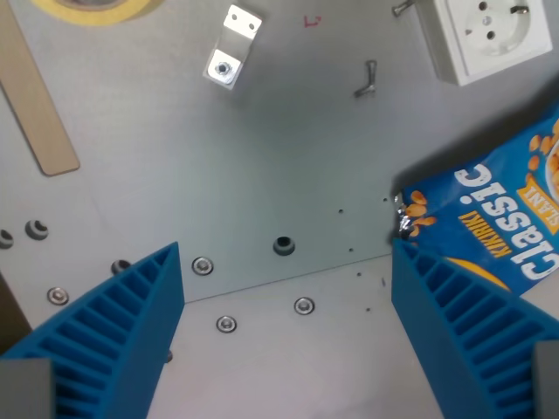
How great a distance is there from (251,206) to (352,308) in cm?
12.9

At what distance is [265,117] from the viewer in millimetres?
395

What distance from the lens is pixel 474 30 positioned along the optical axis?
33.7 centimetres

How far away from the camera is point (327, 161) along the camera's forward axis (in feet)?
1.35

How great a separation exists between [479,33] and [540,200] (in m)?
0.13

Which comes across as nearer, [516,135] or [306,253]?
[516,135]

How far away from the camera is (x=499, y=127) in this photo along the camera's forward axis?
0.40m

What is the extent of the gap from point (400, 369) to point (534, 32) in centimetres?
30.4

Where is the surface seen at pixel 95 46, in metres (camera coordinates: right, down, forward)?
(-0.131, -0.118, 0.373)

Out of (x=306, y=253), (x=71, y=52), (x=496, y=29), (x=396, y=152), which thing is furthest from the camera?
(x=306, y=253)

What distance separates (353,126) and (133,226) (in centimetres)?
19.4

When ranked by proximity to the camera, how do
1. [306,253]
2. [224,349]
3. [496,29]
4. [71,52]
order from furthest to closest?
1. [224,349]
2. [306,253]
3. [71,52]
4. [496,29]

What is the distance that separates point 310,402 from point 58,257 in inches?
10.34

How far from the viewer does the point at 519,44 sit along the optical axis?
0.34m

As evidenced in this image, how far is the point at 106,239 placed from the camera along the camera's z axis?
0.43 metres

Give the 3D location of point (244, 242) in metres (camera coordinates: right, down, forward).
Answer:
(-0.032, 0.023, 0.438)

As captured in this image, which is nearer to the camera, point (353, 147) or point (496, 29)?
point (496, 29)

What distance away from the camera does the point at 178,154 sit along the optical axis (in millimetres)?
406

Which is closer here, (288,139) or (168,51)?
(168,51)

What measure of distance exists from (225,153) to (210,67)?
0.07 m

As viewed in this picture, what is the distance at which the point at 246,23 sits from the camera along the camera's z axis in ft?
1.12

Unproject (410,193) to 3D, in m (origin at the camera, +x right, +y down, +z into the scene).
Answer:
(0.094, -0.016, 0.388)

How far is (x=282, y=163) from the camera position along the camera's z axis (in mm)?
411
